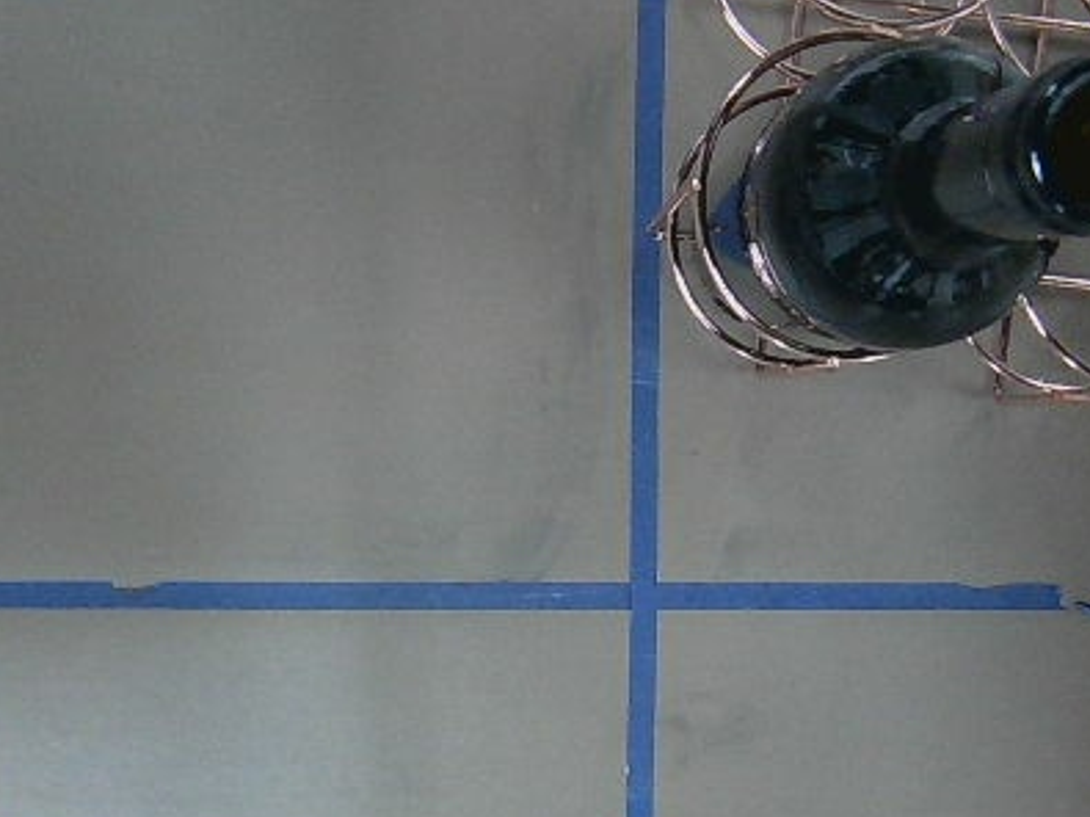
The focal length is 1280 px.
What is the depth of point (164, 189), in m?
0.443
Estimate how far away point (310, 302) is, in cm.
44.9
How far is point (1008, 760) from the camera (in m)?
0.473
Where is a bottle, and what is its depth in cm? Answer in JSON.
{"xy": [903, 200], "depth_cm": 26.5}
